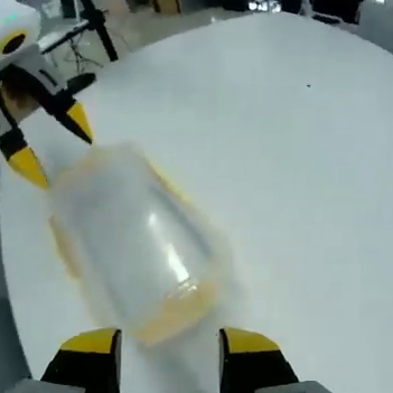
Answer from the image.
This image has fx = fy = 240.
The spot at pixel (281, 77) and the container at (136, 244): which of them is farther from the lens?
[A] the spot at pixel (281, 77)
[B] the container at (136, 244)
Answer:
A
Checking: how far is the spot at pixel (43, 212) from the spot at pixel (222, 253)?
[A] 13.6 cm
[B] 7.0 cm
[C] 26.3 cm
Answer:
C
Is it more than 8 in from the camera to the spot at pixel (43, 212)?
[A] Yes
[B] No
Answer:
A
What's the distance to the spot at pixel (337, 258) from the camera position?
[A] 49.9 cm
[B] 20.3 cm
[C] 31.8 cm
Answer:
B
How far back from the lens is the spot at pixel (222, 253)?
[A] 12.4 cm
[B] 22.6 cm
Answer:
B
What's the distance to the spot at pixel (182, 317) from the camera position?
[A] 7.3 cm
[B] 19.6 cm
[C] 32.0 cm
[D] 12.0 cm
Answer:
B
